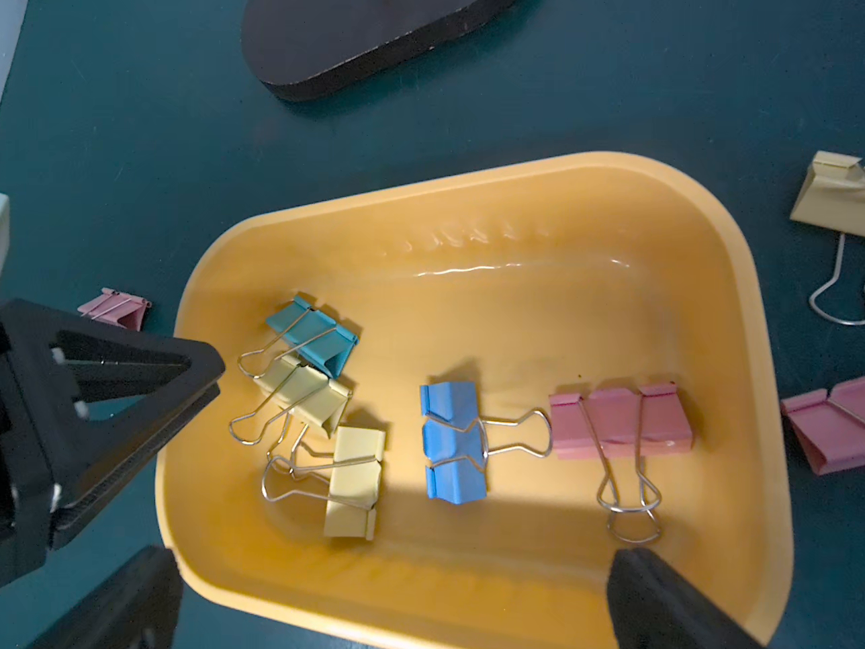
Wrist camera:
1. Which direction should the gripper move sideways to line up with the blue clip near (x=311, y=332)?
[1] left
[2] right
[1]
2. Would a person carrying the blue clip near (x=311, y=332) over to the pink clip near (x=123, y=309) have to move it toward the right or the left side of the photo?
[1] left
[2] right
[1]
